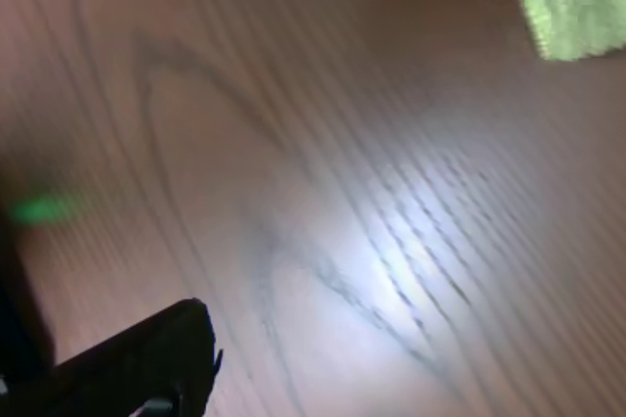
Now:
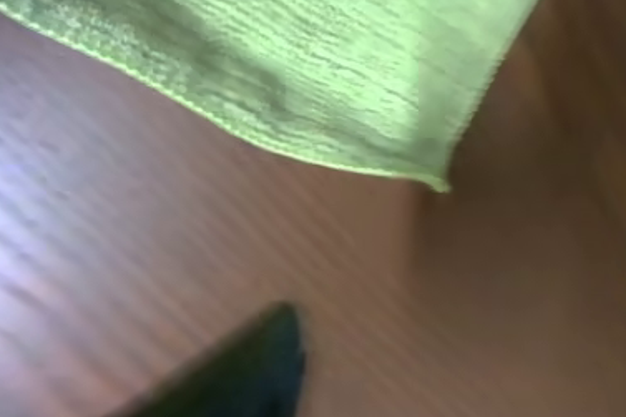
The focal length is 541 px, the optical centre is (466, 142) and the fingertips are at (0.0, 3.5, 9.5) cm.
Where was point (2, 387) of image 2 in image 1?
[444, 361]
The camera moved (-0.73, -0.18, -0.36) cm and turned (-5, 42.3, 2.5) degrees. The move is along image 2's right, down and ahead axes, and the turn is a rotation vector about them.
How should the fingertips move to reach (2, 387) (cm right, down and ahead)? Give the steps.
Match in image 1: (444, 361)
Lens distortion: too large to triangulate
Depth by eye ≈ 15.2 cm
Right of the camera ≈ -13.2 cm
Down from the camera ≈ 7.0 cm
Offset = (right, down, depth) - fingertips = (-13.2, 7.0, 15.2) - (0.0, 3.5, 9.5) = (-13.2, 3.5, 5.7) cm
Is that point where the fingertips would close? no
